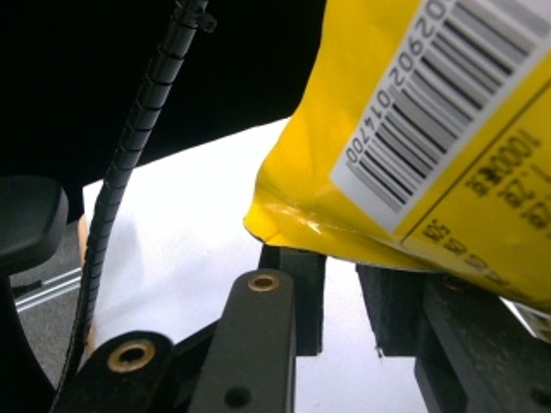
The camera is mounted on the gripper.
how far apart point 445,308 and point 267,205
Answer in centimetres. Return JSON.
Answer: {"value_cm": 4.1}
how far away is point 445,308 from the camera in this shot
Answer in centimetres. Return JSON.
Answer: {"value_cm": 6.3}
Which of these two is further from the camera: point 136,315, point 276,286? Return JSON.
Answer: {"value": "point 136,315"}
